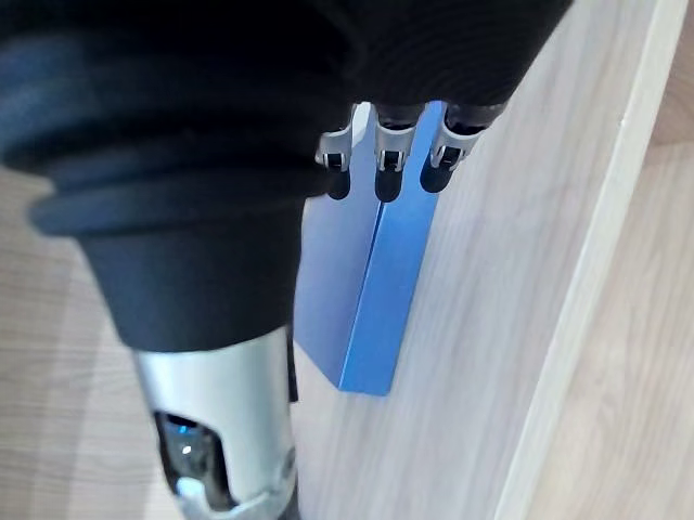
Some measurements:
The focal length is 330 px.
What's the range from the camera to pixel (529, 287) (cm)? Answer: 15.6 cm.
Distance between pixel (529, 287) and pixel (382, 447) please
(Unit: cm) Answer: 15.2 cm.
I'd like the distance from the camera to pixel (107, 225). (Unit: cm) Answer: 4.9 cm.
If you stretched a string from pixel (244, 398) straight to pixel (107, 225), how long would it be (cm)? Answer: 4.0 cm.
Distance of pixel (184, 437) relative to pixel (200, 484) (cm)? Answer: 1.3 cm.
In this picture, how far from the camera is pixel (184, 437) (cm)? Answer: 6.6 cm.
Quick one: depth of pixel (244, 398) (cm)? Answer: 6.6 cm.
